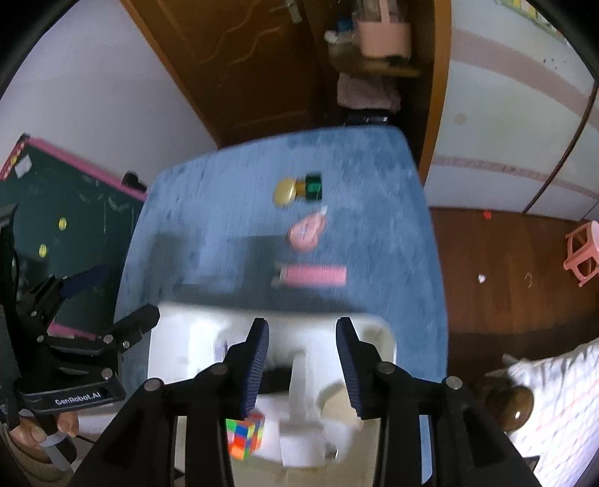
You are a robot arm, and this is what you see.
Of the point at (x=479, y=365) and the point at (x=323, y=310), the one farther from the camera is the point at (x=479, y=365).
Measured from the camera, the closer of the point at (x=203, y=309) and the point at (x=432, y=93) is the point at (x=203, y=309).
The straight-line distance between the point at (x=323, y=310) and the point at (x=261, y=189) is 25 centimetres.
Of the point at (x=261, y=189) and the point at (x=280, y=308), the lower depth value goes to the point at (x=280, y=308).
A straight line from the point at (x=237, y=247) to the point at (x=280, y=308) would be 13 centimetres long.
Measured from the camera, the point at (x=237, y=247) is 38 centimetres away.
